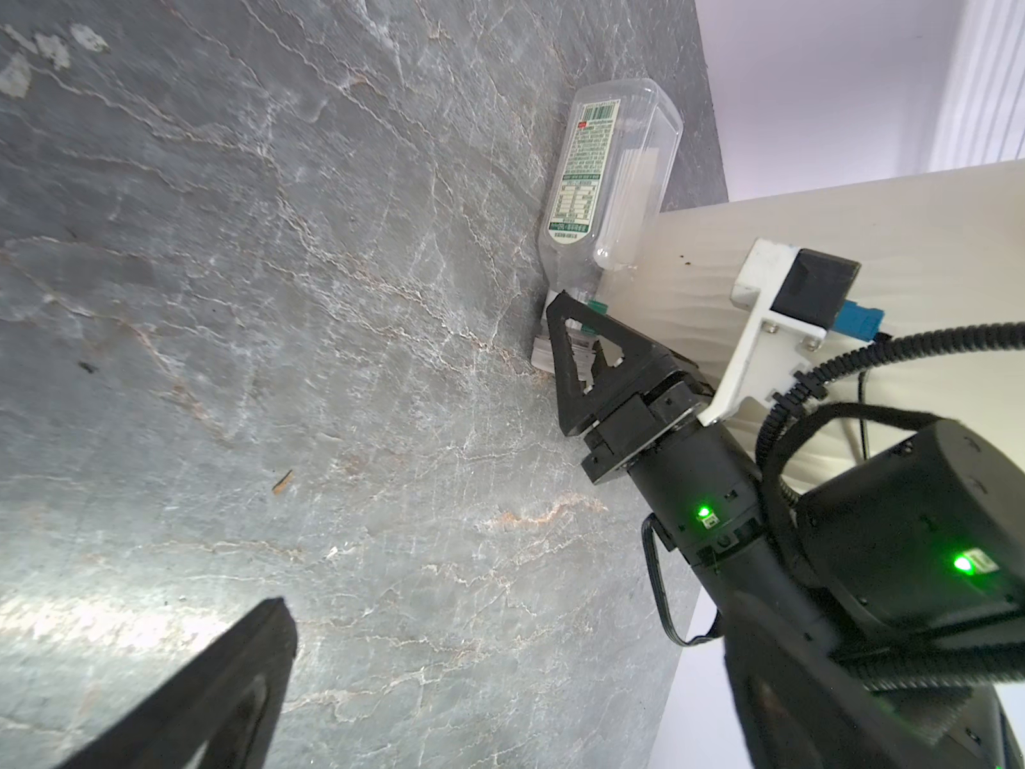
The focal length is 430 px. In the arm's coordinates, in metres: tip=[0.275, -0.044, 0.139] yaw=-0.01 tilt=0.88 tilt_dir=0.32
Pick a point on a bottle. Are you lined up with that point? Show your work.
Bottle: at (626, 124)
Where the gripper would land if lowered vertically: (257, 465)
Offset right in the image ~ 0.207 m
Offset up in the image ~ 0.155 m
Image right, in the arm's axes = (cos(yaw), sin(yaw)) = (cos(-0.01), sin(-0.01)) = (1.000, -0.010)
Image up, in the arm's axes = (-sin(yaw), cos(yaw)) = (0.010, 1.000)
Move = offset right * image right + offset up * image up = 0.207 * (1.000, -0.010) + 0.155 * (0.010, 1.000) = (0.209, 0.153) m
Target = tip + move = (0.275, -0.044) + (0.209, 0.153) = (0.484, 0.109) m
Length of the move = sqrt(0.209**2 + 0.153**2) = 0.259 m
Lined up (within 0.02 m)? 0.259 >= 0.02, so no
